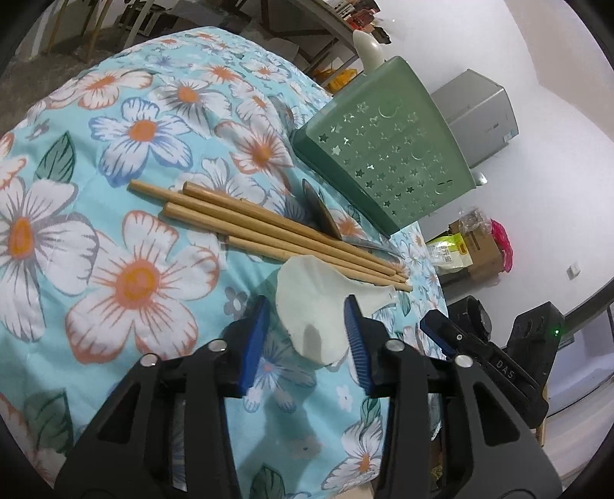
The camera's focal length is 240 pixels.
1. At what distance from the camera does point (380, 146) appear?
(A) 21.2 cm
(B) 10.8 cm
A
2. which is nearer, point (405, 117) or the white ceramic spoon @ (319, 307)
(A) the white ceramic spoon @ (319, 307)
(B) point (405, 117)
A
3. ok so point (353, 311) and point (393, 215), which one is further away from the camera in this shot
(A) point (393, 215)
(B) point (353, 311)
A
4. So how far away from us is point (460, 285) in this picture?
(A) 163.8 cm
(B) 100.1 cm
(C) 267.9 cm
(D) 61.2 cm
A
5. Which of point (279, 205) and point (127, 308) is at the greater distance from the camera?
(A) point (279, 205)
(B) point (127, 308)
A
